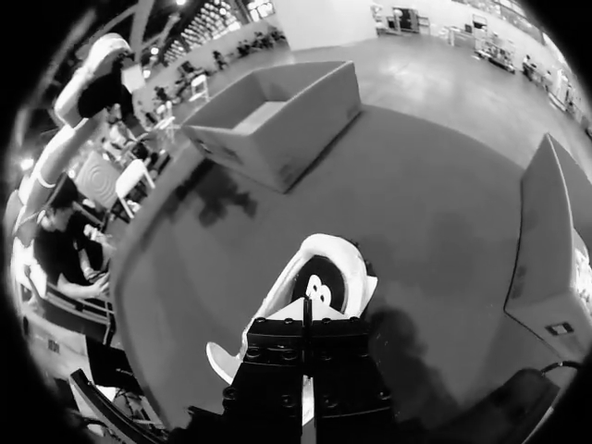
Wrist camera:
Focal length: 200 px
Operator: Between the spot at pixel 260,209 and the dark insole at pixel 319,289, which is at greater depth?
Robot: The spot at pixel 260,209
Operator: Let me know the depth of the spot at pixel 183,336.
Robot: Approximately 268 mm
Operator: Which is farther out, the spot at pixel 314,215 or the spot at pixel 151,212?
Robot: The spot at pixel 151,212
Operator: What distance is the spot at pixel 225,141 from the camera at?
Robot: Approximately 287 mm
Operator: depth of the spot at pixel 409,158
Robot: Approximately 307 mm
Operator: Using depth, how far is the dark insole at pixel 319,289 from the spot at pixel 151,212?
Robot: Approximately 638 mm
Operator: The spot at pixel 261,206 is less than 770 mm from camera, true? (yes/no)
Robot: Yes
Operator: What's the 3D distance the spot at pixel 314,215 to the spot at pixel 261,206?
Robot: Approximately 104 mm
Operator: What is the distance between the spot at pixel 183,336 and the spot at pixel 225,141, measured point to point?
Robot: Approximately 365 mm
